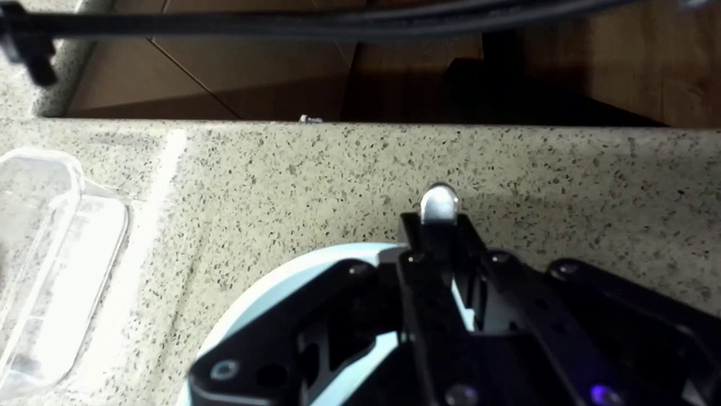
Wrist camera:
<question>What's the depth of the spoon at x=439, y=204 in this frame?
(A) 6.1 centimeters
(B) 15.7 centimeters
(C) 9.8 centimeters</question>
<answer>B</answer>
<question>Less than 10 centimeters between the lens and point x=353, y=193?
(A) Yes
(B) No</question>
<answer>B</answer>
<question>Given point x=116, y=365 and point x=454, y=272, return the one closer to the camera.
(A) point x=116, y=365
(B) point x=454, y=272</question>
<answer>B</answer>
<question>quick q: point x=682, y=352 farther from cam than point x=65, y=191?
(A) Yes
(B) No</question>
<answer>B</answer>
<question>Give me the depth of point x=261, y=208.
(A) 31.5 centimeters
(B) 11.9 centimeters
(C) 19.3 centimeters</question>
<answer>A</answer>
<question>Along the viewing direction, how far away is point x=104, y=233?
(A) 100.1 centimeters
(B) 35.6 centimeters
(C) 59.7 centimeters
(D) 167.8 centimeters</question>
<answer>B</answer>
<question>how far is it point x=682, y=352 to point x=116, y=365
(A) 15.8 centimeters
(B) 34.6 centimeters</question>
<answer>B</answer>
<question>distance from the spoon at x=439, y=204 to point x=65, y=191?
(A) 8.2 centimeters
(B) 17.8 centimeters
(C) 38.8 centimeters
(D) 84.4 centimeters</question>
<answer>C</answer>
